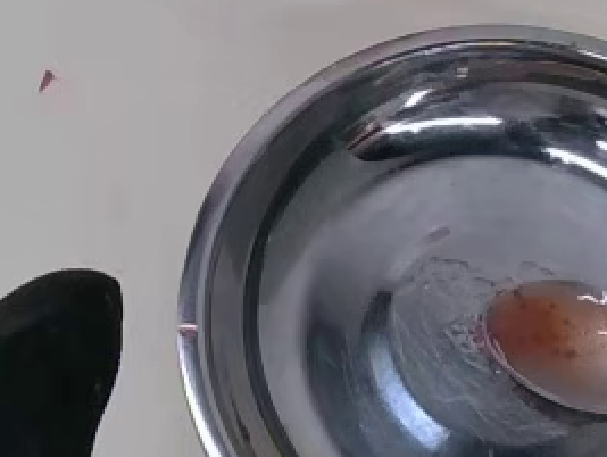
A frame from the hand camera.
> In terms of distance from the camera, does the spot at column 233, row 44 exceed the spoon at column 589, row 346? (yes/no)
yes
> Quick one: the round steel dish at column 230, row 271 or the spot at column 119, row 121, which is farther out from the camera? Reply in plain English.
The spot at column 119, row 121 is farther.
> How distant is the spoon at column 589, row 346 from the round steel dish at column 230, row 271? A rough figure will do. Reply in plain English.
~8 centimetres
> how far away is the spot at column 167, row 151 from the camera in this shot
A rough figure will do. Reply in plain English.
23 centimetres.
